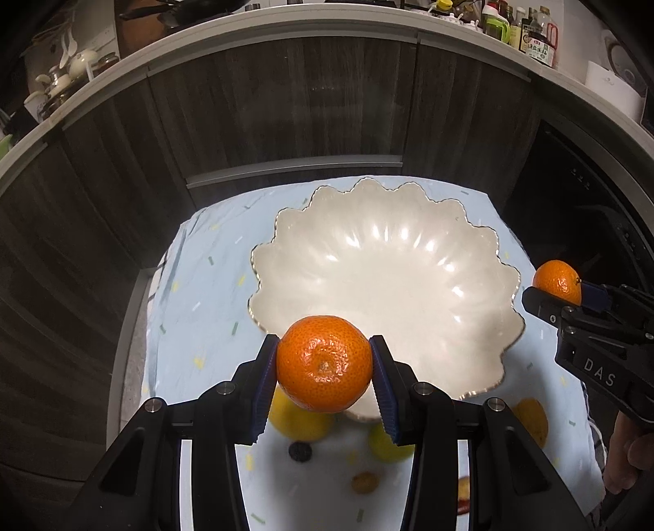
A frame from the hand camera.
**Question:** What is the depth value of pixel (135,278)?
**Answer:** 79.3 cm

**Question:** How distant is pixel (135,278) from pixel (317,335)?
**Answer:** 101.9 cm

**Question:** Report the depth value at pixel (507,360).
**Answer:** 22.7 cm

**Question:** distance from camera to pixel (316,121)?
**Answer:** 48.8 cm

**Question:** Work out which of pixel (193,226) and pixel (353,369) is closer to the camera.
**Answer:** pixel (353,369)

